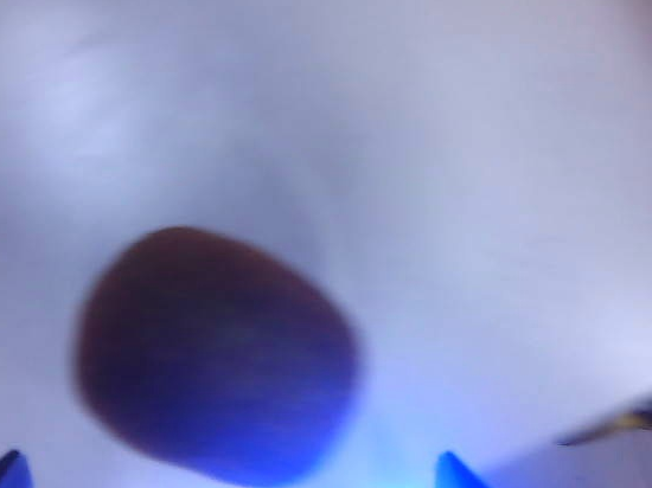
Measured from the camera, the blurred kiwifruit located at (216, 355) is 16.6 cm away.
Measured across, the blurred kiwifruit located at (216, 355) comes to 8.8 cm.
